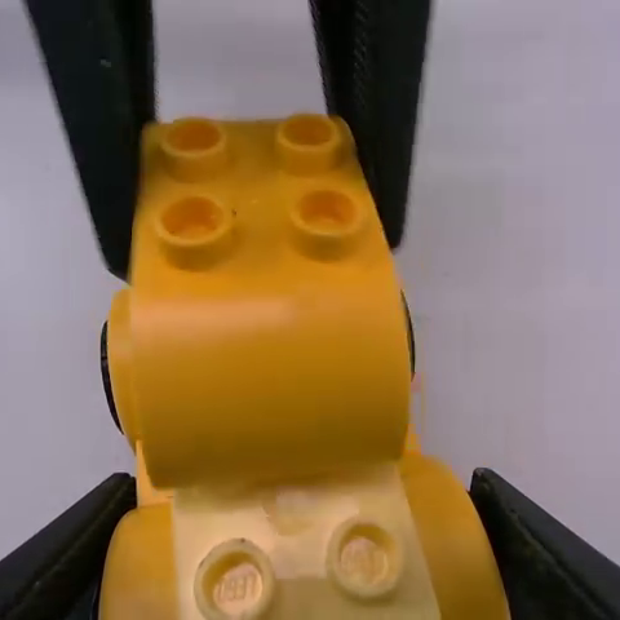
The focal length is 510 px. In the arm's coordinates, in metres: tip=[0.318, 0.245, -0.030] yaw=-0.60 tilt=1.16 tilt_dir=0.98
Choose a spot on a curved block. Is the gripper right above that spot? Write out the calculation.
Curved block: at (271, 373)
Where the gripper would land: (302, 501)
Gap right in the picture ≈ -0.003 m
Gap up in the picture ≈ -0.001 m
Picture right, in the arm's axes = (cos(yaw), sin(yaw)) = (cos(-0.60), sin(-0.60)) = (0.825, -0.565)
Picture up, in the arm's axes = (-sin(yaw), cos(yaw)) = (0.565, 0.825)
Move = gap right × picture right + gap up × picture up = -0.003 × (0.825, -0.565) + (-0.001) × (0.565, 0.825) = (-0.003, 0.001) m
Goal = tip + move = (0.318, 0.245) + (-0.003, 0.001) = (0.315, 0.246) m
Length of the move = √((-0.003)² + 0.001²) = 0.003 m
Lined up (within 0.02 m)? 0.003 < 0.02, so yes
